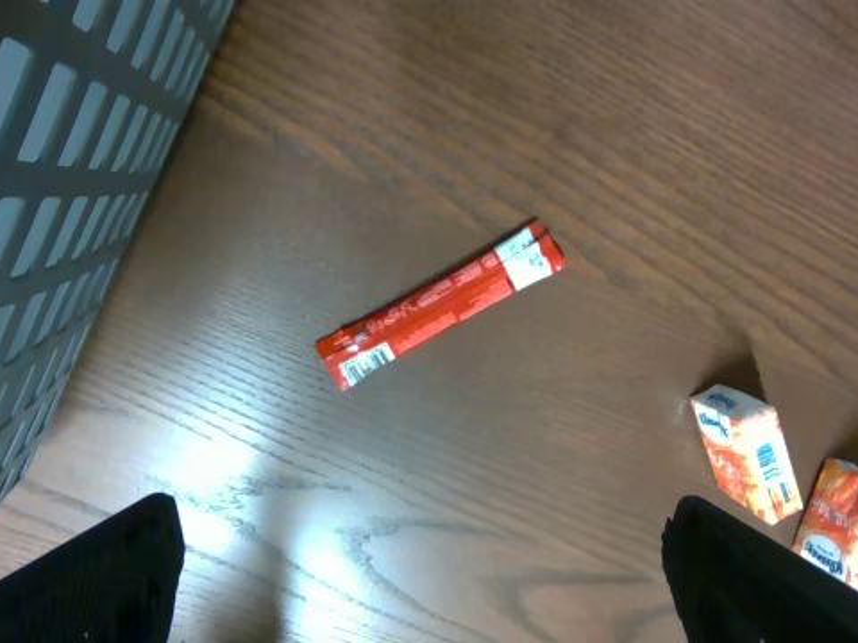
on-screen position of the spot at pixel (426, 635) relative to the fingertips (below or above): Below.
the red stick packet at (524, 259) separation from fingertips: 10.8 inches.
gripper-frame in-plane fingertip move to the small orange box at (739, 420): 7.4 inches right; 5.1 inches down.
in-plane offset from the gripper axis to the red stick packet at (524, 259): 2.5 inches right; 1.9 inches down.
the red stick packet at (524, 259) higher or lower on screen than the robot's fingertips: Higher.
